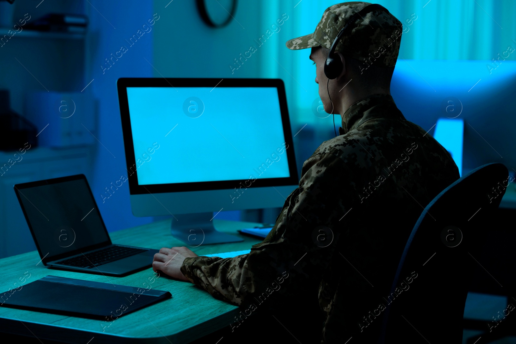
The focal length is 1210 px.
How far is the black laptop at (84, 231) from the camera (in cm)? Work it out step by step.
Edge pixels: (27, 182), (119, 276)
True span ≈ 35.9 cm
Span in the image = √((119 − 27)² + (276 − 182)²) = 132 px
Distance = focal length × true span ÷ span in the image = 1210 × 35.9 ÷ 132 = 329.1 cm
